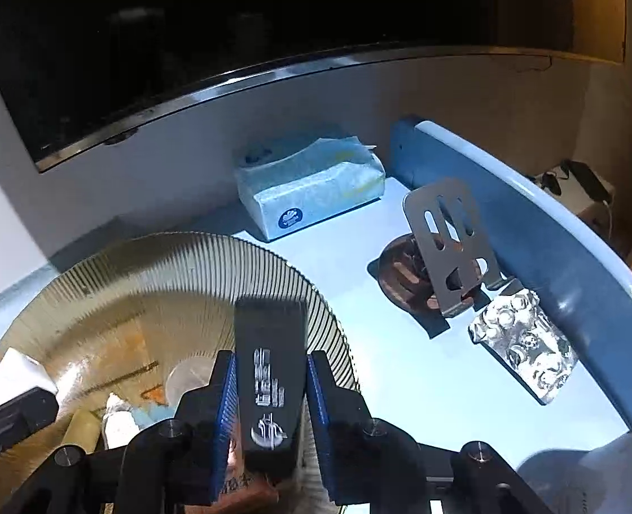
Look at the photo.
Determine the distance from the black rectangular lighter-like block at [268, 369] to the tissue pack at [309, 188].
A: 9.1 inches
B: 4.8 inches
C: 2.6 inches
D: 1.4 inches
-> A
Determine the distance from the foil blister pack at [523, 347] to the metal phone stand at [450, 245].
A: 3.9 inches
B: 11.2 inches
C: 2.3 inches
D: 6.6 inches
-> A
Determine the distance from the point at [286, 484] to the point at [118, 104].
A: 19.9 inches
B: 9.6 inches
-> B
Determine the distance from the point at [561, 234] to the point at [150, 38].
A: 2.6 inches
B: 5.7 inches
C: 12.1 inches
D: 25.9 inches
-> C
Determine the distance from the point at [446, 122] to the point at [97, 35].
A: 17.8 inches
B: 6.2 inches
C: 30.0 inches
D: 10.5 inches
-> A
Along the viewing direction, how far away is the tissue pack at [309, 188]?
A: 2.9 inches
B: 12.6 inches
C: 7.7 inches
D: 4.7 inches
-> B
